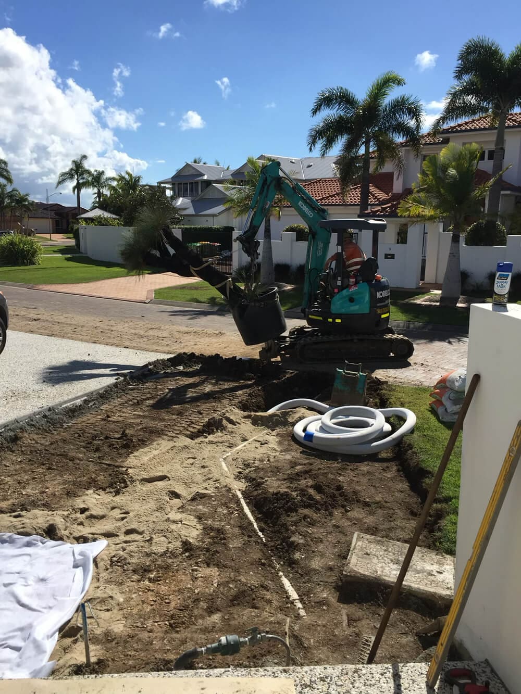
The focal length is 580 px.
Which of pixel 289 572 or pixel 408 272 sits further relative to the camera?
pixel 408 272

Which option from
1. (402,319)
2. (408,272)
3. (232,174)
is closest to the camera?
(402,319)

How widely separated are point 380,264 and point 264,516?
17894mm

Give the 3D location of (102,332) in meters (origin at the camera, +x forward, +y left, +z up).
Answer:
(14.65, 4.00, 0.37)

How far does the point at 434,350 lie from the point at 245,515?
8370 millimetres

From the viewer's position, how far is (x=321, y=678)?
10.2 feet

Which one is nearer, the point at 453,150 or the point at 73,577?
the point at 73,577

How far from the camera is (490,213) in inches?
756

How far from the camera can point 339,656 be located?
3.74 m

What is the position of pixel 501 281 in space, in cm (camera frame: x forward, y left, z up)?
(329, -137, 37)

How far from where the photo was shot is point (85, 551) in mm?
4719

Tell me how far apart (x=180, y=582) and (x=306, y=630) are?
1.07 meters

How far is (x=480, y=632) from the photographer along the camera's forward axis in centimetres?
336

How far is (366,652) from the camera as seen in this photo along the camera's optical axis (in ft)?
12.5

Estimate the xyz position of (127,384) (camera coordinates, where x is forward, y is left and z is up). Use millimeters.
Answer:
(9773, 2256, -636)

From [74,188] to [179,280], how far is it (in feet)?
188

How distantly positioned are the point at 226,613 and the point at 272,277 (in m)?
20.4

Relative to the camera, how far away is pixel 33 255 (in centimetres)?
3478

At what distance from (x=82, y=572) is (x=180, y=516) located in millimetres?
1150

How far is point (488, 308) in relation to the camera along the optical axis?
11.1 feet

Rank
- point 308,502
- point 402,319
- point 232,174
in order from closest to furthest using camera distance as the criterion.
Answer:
point 308,502, point 402,319, point 232,174

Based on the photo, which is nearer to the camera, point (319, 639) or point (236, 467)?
point (319, 639)

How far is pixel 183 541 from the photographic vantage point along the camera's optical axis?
500cm
